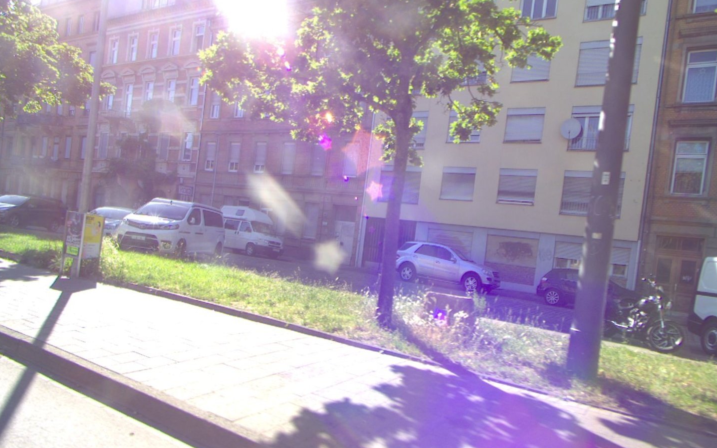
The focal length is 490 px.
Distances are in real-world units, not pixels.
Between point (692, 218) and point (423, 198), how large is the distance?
11.8 meters

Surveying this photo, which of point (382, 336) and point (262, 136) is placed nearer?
point (382, 336)

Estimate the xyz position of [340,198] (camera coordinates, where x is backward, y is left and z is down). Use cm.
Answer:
(-2815, 97, -133)

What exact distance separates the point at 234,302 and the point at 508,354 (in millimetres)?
4462

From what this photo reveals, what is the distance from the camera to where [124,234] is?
1572cm

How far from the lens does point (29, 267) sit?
11.1 metres

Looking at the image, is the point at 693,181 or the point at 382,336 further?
the point at 693,181

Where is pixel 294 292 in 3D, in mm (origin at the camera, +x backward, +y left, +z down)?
(-10099, 1298, 1351)

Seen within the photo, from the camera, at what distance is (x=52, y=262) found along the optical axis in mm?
10744

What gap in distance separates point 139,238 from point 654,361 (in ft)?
46.2

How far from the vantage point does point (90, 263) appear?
10.4 meters

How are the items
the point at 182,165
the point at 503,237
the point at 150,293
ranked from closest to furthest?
1. the point at 150,293
2. the point at 503,237
3. the point at 182,165

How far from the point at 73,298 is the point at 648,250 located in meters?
19.9

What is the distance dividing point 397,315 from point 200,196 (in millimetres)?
30123

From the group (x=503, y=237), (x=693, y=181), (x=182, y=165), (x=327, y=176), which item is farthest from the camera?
(x=182, y=165)

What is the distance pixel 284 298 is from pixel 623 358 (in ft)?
19.1

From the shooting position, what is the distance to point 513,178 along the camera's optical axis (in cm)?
2292

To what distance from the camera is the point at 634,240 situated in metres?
19.8

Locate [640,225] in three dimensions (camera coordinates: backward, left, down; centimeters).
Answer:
(-1973, -1157, 5)

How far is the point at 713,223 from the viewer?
1823cm

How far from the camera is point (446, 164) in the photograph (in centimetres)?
2480

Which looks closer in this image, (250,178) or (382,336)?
(382,336)

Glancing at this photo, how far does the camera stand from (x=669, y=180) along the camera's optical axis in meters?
19.3
